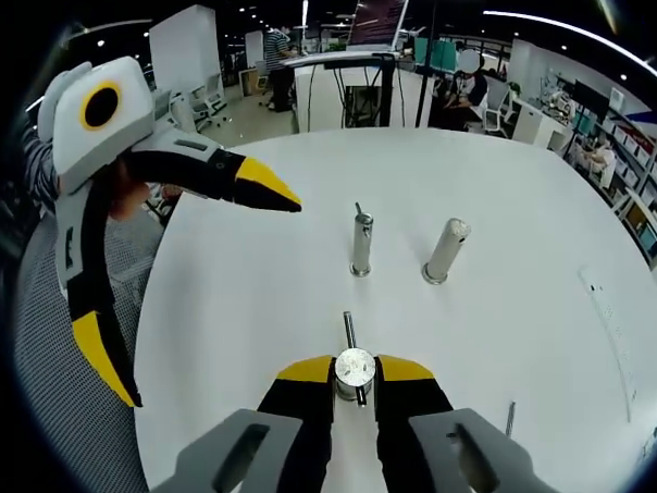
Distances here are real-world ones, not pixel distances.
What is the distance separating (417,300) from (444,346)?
0.156 ft

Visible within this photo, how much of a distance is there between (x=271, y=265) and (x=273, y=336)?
7.4cm

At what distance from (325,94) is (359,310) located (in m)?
1.888

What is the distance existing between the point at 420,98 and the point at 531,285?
5.492 feet

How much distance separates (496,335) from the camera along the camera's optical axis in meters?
0.154

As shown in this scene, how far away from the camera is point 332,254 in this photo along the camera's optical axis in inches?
8.90

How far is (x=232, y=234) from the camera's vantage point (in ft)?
0.830

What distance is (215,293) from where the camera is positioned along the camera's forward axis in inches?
7.93

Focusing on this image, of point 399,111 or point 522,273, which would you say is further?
point 399,111

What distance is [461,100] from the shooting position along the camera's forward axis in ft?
5.040

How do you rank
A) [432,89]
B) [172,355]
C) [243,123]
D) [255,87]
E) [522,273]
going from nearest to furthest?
1. [172,355]
2. [522,273]
3. [432,89]
4. [243,123]
5. [255,87]

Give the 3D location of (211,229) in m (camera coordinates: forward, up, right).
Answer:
(0.262, 0.023, -0.146)

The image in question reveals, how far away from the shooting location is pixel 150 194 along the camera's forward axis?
0.535 m

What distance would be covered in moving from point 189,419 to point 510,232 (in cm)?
40.8

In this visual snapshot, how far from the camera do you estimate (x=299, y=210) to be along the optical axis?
14.8 cm

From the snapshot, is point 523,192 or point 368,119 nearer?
point 523,192

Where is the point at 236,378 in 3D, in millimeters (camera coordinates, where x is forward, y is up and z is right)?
(149, -102, -74)

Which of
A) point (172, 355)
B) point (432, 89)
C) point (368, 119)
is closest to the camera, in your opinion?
point (172, 355)

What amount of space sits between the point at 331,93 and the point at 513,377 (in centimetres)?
197.3

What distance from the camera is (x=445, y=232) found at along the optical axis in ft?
0.536

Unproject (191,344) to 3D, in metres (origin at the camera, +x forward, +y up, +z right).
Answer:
(0.166, -0.085, -0.124)

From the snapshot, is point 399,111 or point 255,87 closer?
point 399,111

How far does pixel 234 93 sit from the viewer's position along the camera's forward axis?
382.9 cm
